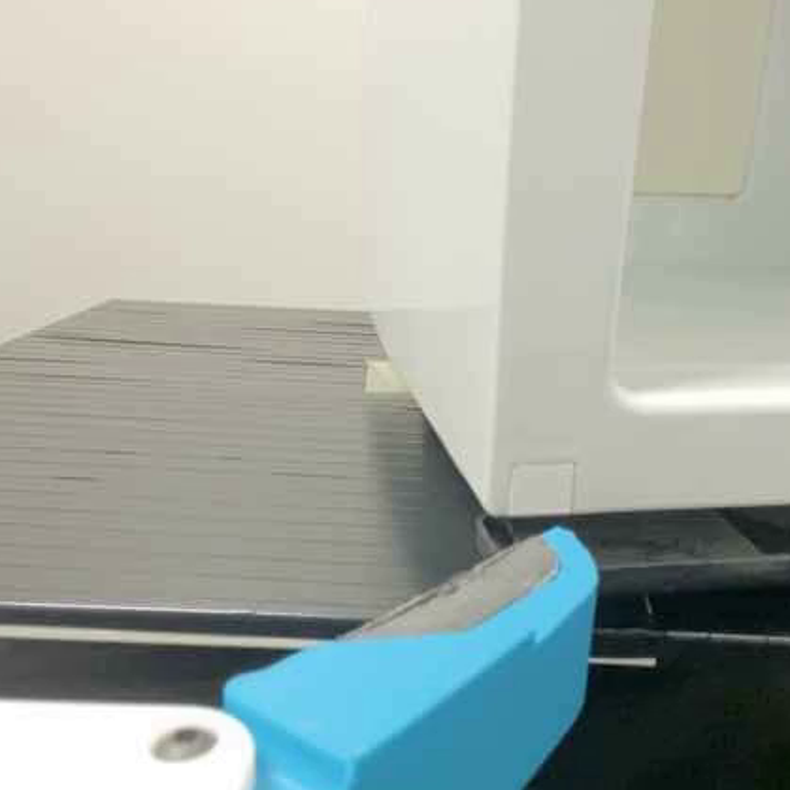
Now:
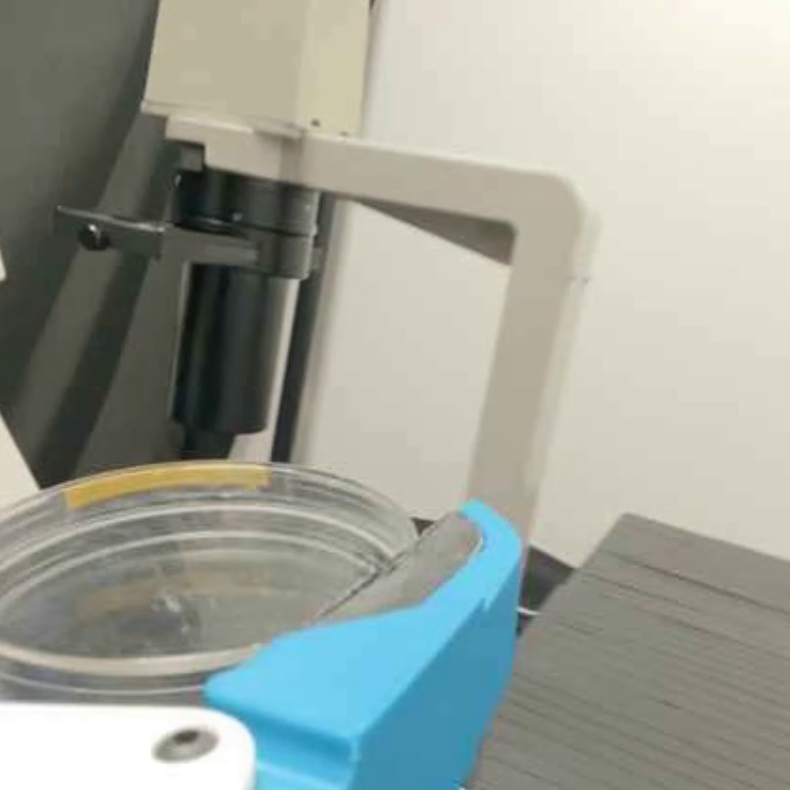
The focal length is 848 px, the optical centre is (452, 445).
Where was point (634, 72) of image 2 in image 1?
out of view
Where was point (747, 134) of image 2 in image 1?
out of view
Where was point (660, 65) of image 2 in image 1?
out of view
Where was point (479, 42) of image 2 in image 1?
out of view
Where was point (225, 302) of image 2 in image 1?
out of view
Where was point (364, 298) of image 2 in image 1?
out of view
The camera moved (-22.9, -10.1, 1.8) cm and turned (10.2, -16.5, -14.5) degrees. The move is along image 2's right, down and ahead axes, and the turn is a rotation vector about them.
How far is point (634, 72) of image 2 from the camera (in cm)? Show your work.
Same point in image 1: out of view, so can't triangulate
Depth by eye ≈ 91.0 cm
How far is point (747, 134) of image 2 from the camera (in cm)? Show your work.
Same point in image 1: out of view, so can't triangulate
Depth by eye ≈ 87.9 cm
